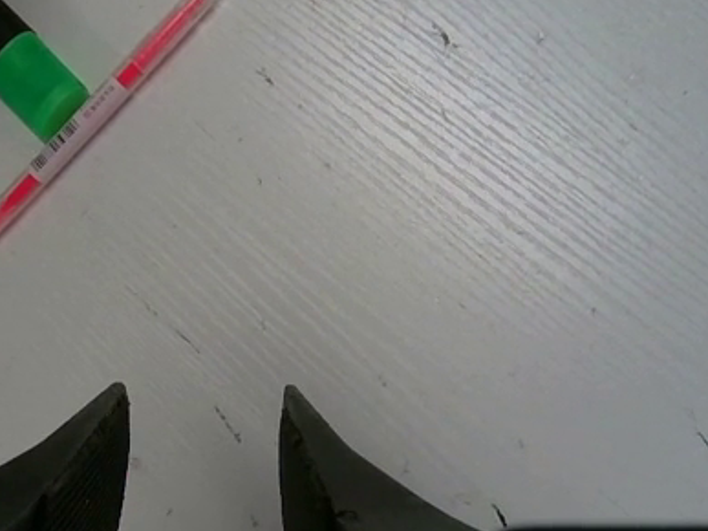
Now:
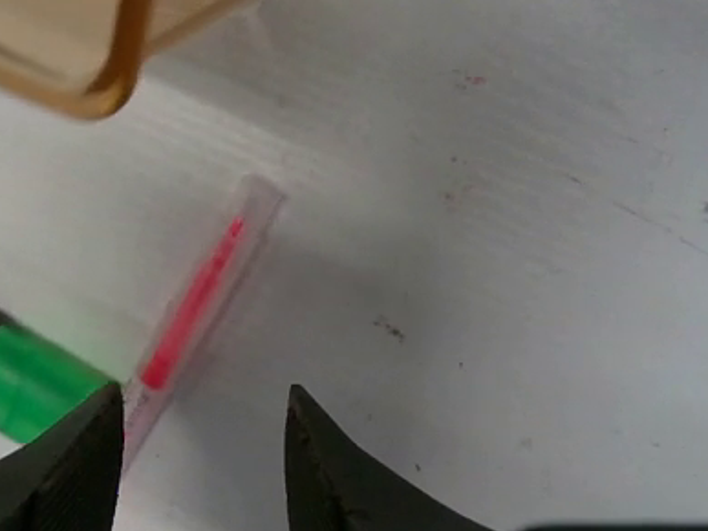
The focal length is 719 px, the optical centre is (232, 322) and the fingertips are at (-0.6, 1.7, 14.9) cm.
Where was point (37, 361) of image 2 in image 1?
[43, 59]
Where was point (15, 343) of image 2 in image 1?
[35, 46]
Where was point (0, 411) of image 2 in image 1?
[7, 88]
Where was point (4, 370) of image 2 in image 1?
[19, 60]
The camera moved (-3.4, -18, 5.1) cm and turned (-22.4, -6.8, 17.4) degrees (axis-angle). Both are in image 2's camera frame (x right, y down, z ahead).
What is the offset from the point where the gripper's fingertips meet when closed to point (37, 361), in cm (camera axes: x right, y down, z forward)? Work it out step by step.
Same point in image 1: (43, 59)
Lens distortion: small
Corrected for the turn = (43, 59) rotated by (22.4, 6.8, -17.4) degrees = (-34, -233)
Shift in y = -233 − 361 = -594 px
Pixels from centre = -233 − 322 = -555 px
Depth = (focal length × move down − pixels from centre × move ahead) ÷ shift = (719 × (-18) − (-555) × 5.1) ÷ (-594) = (-12942 − (-2830.5)) ÷ (-594) = -10111.5 ÷ (-594) = 17.0 cm
Right of the camera = (x − centre x) × depth ÷ focal length = (37 − 232) × 17.0 ÷ 719 = -4.6 cm
Down from the camera = (y − centre y) × depth ÷ focal length = (361 − 322) × 17.0 ÷ 719 = 0.9 cm
From the fingertips = (right, down, depth) − fingertips = (-4.6, 0.9, 17.0) − (-0.6, 1.7, 14.9) = (-4.0, -0.8, 2.1) cm
Would the fingertips close on that exact spot? no
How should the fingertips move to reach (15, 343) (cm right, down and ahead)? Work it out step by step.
Same point in image 1: (35, 46)
Lens distortion: small
Corrected for the turn = (35, 46) rotated by (22.4, 6.8, -17.4) degrees = (-50, -248)
Shift in y = -248 − 343 = -591 px
Pixels from centre = -248 − 322 = -570 px
Depth = (focal length × move down − pixels from centre × move ahead) ÷ shift = (719 × (-18) − (-570) × 5.1) ÷ (-591) = (-12942 − (-2907)) ÷ (-591) = -10035 ÷ (-591) = 17.0 cm
Right of the camera = (x − centre x) × depth ÷ focal length = (15 − 232) × 17.0 ÷ 719 = -5.1 cm
Down from the camera = (y − centre y) × depth ÷ focal length = (343 − 322) × 17.0 ÷ 719 = 0.5 cm
From the fingertips = (right, down, depth) − fingertips = (-5.1, 0.5, 17.0) − (-0.6, 1.7, 14.9) = (-4.5, -1.2, 2.1) cm
Would the fingertips close on that exact spot? no
